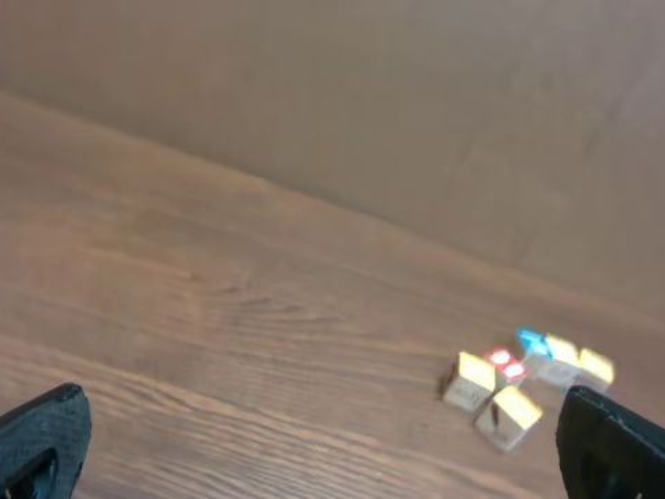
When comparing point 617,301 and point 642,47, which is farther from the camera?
point 617,301

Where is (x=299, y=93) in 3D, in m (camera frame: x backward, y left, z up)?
(-0.567, 0.042, 0.197)

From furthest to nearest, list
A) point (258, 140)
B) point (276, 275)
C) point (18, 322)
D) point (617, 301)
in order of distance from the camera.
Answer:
point (617, 301) > point (258, 140) > point (276, 275) > point (18, 322)

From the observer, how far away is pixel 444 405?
353 mm

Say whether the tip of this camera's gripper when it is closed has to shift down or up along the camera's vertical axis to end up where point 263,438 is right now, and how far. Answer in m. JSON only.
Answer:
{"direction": "down", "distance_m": 0.081}

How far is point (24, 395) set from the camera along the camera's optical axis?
24.2cm

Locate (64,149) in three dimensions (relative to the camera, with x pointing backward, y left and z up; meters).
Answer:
(-0.493, 0.302, 0.113)

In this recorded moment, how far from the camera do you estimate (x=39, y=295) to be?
306 mm

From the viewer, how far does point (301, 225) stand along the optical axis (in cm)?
52.9

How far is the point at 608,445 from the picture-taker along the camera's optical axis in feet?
0.245

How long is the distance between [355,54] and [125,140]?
30.7 centimetres

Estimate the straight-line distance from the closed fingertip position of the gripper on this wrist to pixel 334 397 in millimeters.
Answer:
236

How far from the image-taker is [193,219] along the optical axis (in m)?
0.459

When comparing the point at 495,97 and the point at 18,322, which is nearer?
the point at 18,322

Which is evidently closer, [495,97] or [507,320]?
[507,320]

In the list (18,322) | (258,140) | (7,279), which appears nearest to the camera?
(18,322)

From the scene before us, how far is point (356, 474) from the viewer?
27.3 cm

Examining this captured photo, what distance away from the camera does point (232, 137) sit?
1.972ft

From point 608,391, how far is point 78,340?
18.73 inches

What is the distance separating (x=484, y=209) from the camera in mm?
630

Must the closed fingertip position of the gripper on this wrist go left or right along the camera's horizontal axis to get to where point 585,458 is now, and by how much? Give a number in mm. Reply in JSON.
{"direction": "right", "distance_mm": 49}

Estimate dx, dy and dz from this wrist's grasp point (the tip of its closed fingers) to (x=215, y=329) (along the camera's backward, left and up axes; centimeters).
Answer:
(-24.3, 8.5, -2.6)

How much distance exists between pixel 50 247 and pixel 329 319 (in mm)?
236

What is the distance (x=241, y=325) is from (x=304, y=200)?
273 mm

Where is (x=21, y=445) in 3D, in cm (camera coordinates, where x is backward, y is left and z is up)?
(-6.8, 4.8, -3.0)

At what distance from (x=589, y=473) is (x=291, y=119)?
554 mm

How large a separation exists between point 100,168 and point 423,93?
38.8 centimetres
